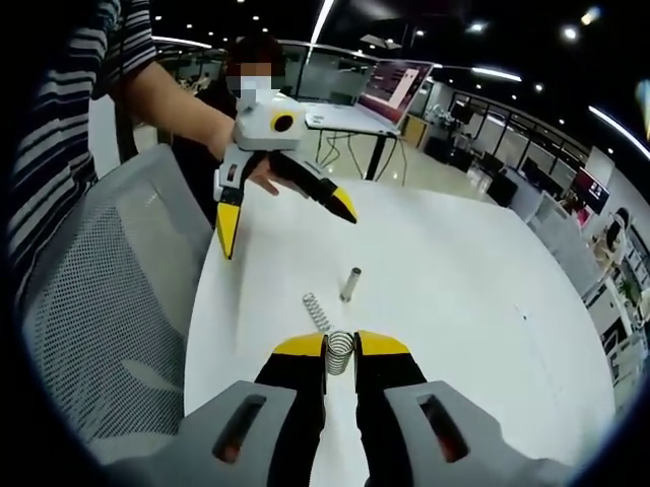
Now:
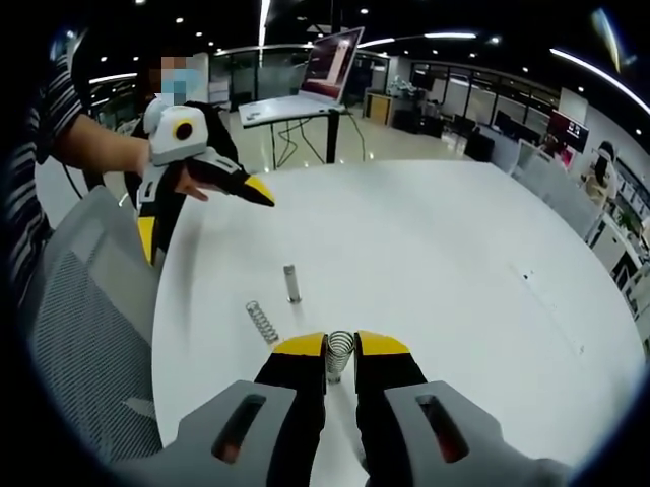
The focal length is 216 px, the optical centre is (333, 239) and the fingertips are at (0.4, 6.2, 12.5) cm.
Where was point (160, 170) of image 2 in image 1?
[245, 155]
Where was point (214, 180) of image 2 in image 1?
[296, 179]
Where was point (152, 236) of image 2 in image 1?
[234, 228]
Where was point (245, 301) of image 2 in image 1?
[302, 293]
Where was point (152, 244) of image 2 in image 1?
[233, 235]
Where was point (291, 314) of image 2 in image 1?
[341, 309]
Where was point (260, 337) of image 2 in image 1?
[313, 326]
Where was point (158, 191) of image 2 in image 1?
[242, 177]
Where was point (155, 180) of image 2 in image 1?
[240, 164]
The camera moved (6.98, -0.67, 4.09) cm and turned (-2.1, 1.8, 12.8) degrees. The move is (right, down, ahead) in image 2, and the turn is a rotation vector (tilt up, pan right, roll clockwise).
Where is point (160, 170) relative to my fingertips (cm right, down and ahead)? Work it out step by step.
In image 1: (245, 155)
Lens distortion: too large to triangulate
Estimated depth ≈ 18.2 cm
Right of the camera ≈ -20.1 cm
Down from the camera ≈ -8.0 cm
Offset = (right, down, depth) − fingertips = (-20.1, -8.0, 18.2) − (0.4, 6.2, 12.5) = (-20.5, -14.2, 5.7) cm
Between the fingers? no
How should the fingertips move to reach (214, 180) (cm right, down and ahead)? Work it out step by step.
In image 1: (296, 179)
Lens distortion: too large to triangulate
Estimated depth ≈ 23.9 cm
Right of the camera ≈ -15.2 cm
Down from the camera ≈ -7.7 cm
Offset = (right, down, depth) − fingertips = (-15.2, -7.7, 23.9) − (0.4, 6.2, 12.5) = (-15.6, -13.9, 11.4) cm
Between the fingers? no
